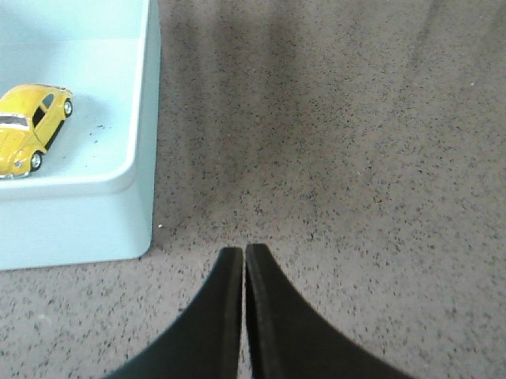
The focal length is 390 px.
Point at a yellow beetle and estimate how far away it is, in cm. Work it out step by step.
Position in the image: (34, 110)
Edges: (36, 84), (36, 169)
Size in pixels = 169 − 84 = 85 px
True size ≈ 7.5 cm
Depth = focal length × true size ÷ size in pixels = 390 × 7.5 ÷ 85 = 34.4 cm
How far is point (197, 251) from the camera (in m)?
0.28
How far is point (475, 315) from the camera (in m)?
0.26
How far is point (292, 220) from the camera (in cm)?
30.3
